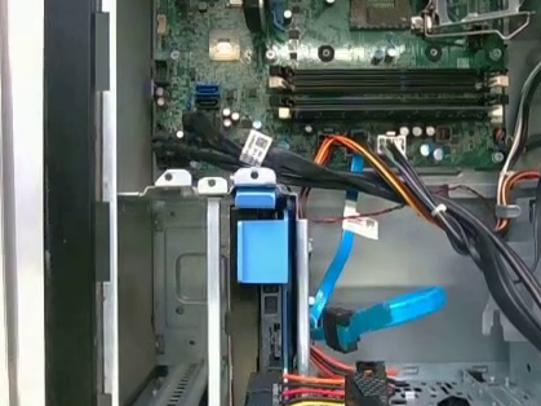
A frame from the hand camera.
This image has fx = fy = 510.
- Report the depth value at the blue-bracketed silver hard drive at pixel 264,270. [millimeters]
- 214 mm
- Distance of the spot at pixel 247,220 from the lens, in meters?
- 0.216 m
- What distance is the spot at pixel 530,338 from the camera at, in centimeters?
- 24.6 cm
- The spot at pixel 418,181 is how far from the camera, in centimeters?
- 30.2 cm
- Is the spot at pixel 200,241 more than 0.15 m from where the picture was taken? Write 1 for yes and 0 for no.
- 1
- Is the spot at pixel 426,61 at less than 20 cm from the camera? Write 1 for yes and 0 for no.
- 0
